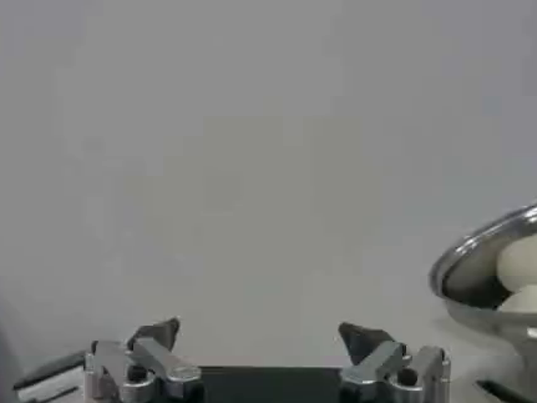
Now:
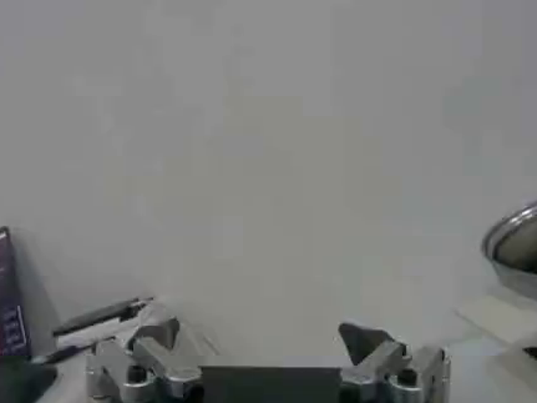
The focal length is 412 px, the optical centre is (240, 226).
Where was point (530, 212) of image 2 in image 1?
[474, 241]
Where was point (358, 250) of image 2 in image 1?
[323, 281]
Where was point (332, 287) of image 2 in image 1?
[300, 320]
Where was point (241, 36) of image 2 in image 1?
[195, 77]
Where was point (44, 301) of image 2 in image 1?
[5, 352]
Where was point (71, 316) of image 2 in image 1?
[34, 366]
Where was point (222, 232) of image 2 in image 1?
[187, 271]
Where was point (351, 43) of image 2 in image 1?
[302, 80]
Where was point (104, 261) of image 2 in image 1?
[67, 307]
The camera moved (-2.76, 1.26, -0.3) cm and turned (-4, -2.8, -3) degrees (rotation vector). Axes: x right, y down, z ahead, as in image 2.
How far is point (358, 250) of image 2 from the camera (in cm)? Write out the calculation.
In image 1: (323, 281)
Lens distortion: small
With the camera's turn undone = (323, 281) rotated by (4, 2.8, 3) degrees = (341, 257)
Disparity in x = 341 - 358 = -17 px
Pixels from centre = 341 - 240 = 101 px
Depth = (focal length × move right - pixels from centre × move ahead) / disparity = (412 × (-2.76) - 101 × (-0.3)) / (-17) = (-1137.12 - (-30.3)) / (-17) = -1106.82 / (-17) = 65.1 cm
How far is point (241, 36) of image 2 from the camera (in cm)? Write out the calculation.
In image 1: (195, 77)
Lens distortion: small
With the camera's turn undone = (195, 77) rotated by (4, 2.8, 3) degrees = (223, 43)
Disparity in x = 223 - 241 = -18 px
Pixels from centre = 223 - 240 = -17 px
Depth = (focal length × move right - pixels from centre × move ahead) / disparity = (412 × (-2.76) - (-17) × (-0.3)) / (-18) = (-1137.12 - 5.1) / (-18) = -1142.22 / (-18) = 63.5 cm
